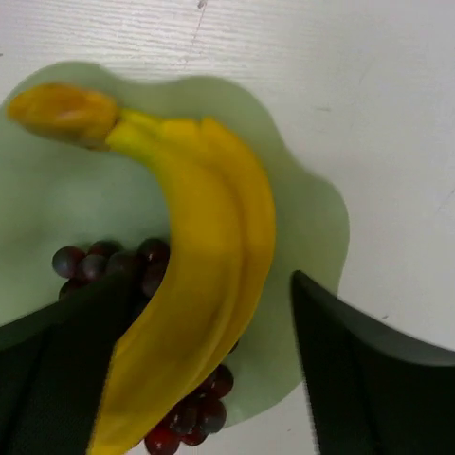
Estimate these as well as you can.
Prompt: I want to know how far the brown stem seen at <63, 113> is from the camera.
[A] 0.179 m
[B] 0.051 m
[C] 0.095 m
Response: [A] 0.179 m

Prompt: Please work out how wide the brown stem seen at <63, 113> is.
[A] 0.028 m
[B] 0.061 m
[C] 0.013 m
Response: [A] 0.028 m

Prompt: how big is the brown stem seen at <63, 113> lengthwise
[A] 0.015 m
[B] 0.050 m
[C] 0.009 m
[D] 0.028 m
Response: [B] 0.050 m

